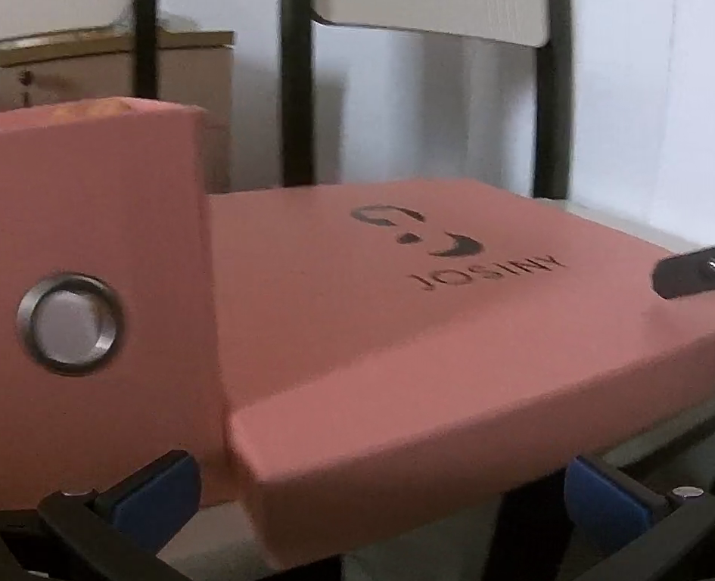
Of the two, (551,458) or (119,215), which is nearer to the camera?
(119,215)

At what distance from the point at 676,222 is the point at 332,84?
0.879 m

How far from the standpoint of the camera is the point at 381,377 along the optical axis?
16.6cm

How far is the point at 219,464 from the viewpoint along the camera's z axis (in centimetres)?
15.8

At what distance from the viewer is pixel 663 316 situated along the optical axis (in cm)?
22.6

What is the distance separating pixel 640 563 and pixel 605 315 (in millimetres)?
170

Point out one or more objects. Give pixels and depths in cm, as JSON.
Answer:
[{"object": "pink lid", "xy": [463, 306], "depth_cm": 22.1}, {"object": "metal eyelet", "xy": [69, 322], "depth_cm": 12.4}]

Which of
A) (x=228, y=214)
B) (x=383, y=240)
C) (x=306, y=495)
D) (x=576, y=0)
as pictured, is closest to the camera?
(x=306, y=495)

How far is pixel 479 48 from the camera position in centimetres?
77.5

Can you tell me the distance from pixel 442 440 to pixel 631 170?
533 millimetres

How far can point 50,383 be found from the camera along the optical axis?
0.416 feet

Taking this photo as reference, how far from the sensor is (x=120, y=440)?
142 millimetres

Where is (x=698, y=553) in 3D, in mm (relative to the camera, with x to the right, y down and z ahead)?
(55, 42, 72)

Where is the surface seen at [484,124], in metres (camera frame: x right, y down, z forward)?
(0.184, -0.246, 0.799)

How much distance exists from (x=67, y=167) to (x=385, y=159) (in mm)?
986

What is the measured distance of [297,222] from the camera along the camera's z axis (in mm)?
333

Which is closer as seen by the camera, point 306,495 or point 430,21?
point 306,495

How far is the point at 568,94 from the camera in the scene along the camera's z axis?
62.4cm
